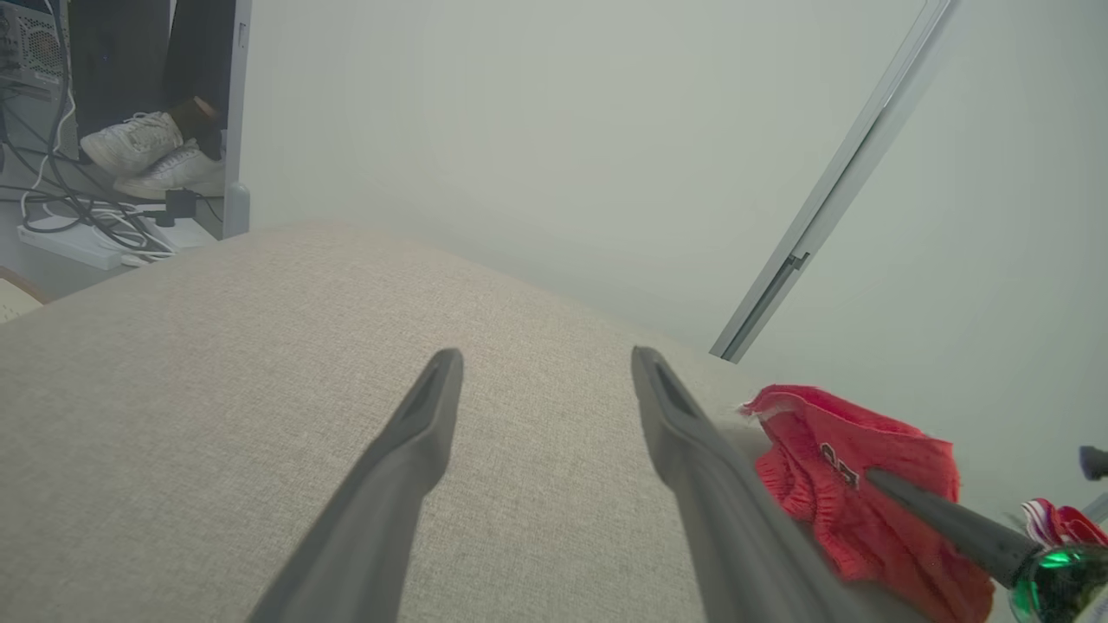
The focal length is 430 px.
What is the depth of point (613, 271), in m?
0.808
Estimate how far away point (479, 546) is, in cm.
21.2
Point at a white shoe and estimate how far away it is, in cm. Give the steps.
Pixel: (125, 148)
Edge pixels: (94, 162), (176, 126)
Apparent span = √((176 - 94)² + (162 - 126)²) = 90 px
Physical span ≈ 21.4 cm
Distance = focal length × physical span / apparent span = 430 × 21.4 / 90 = 102.2 cm
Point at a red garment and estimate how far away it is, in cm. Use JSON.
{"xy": [836, 439], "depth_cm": 29.5}
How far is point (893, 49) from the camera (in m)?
0.616
